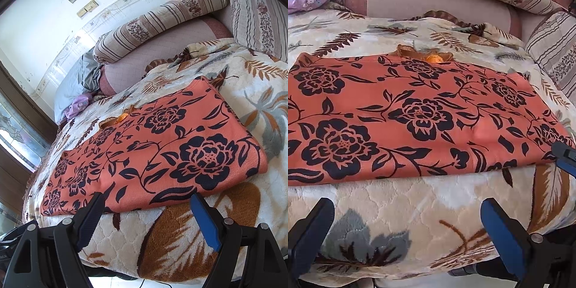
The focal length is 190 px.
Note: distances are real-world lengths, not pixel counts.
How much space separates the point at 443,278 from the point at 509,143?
0.474m

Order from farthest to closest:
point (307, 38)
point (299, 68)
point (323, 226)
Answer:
point (307, 38), point (299, 68), point (323, 226)

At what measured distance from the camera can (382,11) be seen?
539mm

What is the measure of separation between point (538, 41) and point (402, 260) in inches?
34.21

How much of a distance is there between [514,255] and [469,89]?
260 mm

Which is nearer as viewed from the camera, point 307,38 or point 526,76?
point 307,38

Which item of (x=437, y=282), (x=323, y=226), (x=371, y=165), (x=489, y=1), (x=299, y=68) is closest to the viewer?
(x=323, y=226)

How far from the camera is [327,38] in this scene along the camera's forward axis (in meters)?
0.340

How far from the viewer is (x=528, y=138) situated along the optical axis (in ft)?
0.817

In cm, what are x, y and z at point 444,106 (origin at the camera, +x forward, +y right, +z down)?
(23.4, 1.7, -4.8)

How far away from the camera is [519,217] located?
0.205 metres

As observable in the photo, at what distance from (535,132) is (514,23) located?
710mm

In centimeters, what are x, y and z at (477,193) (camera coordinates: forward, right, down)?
(20.0, 5.2, 5.5)

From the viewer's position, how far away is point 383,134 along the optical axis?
0.181 meters

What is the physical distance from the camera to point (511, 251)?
7.3cm

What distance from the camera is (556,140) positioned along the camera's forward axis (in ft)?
0.923

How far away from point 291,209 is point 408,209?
0.119 metres

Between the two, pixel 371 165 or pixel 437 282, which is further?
pixel 437 282

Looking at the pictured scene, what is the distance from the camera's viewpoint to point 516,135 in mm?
245

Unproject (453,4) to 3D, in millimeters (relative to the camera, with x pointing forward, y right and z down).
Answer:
(567, 104, -543)

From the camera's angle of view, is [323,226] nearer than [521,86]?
Yes

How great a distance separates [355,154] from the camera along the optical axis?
0.155 metres

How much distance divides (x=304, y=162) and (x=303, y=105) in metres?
0.079
